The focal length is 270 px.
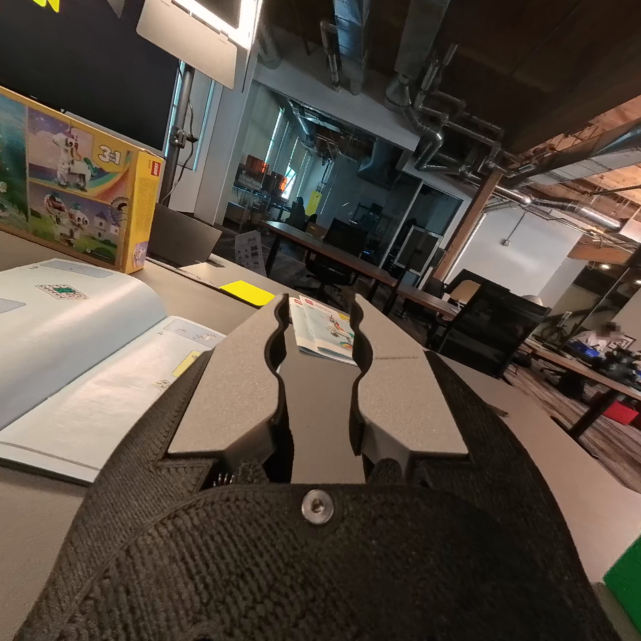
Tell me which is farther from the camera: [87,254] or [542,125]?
[542,125]

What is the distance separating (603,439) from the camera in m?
3.135

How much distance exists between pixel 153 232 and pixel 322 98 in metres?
5.131

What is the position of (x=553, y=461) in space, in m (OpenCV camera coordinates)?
(0.297, 0.180, 0.342)

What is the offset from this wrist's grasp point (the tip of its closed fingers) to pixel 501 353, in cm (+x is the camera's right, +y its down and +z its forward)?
(126.2, 24.5, 172.0)

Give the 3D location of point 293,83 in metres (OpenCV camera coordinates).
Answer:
(-0.425, -3.789, 4.308)

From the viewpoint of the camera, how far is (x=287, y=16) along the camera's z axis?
3.662m

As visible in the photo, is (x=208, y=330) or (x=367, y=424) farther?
(x=208, y=330)

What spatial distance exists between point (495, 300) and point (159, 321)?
1.950 meters

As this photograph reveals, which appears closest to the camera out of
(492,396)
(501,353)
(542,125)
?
(492,396)

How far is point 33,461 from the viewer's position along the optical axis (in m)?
0.127

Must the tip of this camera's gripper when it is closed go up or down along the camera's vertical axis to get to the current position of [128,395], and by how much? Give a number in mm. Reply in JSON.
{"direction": "down", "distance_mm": 63}

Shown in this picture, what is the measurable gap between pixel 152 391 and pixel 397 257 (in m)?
2.038

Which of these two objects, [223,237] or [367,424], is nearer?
[367,424]

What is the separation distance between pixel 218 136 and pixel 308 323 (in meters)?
5.479

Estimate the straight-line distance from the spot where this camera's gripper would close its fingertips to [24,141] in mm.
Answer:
365

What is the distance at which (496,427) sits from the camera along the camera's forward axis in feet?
0.225

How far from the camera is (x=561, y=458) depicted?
360 millimetres

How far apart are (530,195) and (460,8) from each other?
304.6cm

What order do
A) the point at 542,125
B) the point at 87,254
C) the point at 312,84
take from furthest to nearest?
the point at 312,84 > the point at 542,125 > the point at 87,254

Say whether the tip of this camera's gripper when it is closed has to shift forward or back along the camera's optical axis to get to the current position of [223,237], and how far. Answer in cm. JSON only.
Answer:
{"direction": "forward", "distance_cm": 437.1}

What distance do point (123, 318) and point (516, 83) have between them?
4749mm

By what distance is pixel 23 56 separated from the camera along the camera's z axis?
1.097 meters

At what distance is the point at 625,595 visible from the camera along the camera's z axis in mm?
187

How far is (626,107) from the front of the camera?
8.837 ft

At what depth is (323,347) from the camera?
35.5 cm

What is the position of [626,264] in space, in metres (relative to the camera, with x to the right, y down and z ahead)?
(2.644, -0.483, 2.321)
